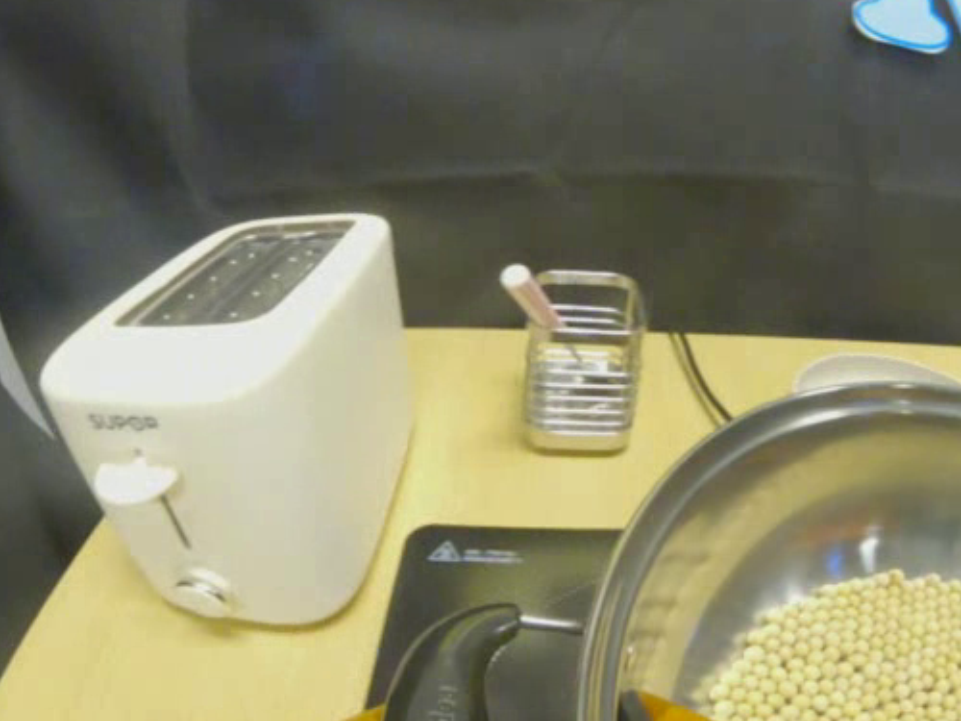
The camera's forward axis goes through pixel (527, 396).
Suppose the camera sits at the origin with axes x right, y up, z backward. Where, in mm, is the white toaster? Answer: [-108, 4, -203]
